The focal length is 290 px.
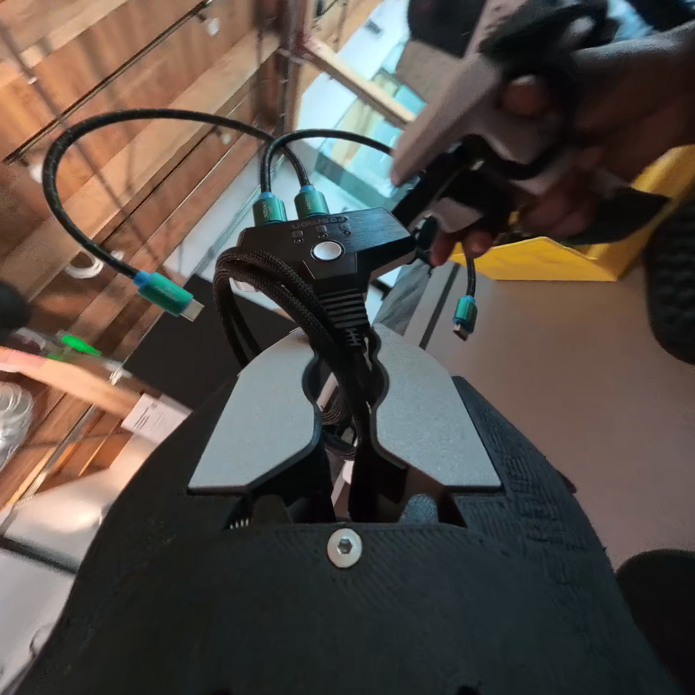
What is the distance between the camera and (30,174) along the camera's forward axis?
7.579 ft

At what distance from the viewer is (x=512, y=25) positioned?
0.372ft

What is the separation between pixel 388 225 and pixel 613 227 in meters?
0.127

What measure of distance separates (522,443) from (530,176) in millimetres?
143

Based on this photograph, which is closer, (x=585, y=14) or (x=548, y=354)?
(x=585, y=14)

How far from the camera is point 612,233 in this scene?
6.53 inches

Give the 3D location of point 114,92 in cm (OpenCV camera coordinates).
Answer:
(-205.2, -224.6, 256.9)

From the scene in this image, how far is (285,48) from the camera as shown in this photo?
154.32 inches

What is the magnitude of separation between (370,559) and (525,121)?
172 mm

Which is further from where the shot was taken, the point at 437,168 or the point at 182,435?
the point at 437,168

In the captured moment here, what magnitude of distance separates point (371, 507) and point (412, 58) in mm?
1718

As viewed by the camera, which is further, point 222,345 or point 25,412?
point 25,412

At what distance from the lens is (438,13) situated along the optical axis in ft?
0.569

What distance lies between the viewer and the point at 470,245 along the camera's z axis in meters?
0.195

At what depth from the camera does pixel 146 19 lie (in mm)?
2474

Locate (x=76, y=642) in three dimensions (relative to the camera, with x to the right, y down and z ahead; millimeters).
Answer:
(-40, 43, 43)

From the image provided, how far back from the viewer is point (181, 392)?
653 millimetres

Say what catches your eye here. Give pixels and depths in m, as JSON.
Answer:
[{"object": "yellow bin", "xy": [545, 259], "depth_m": 0.350}, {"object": "grey table", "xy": [545, 376], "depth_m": 0.335}, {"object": "black hdmi switch", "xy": [327, 244], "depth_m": 0.146}]
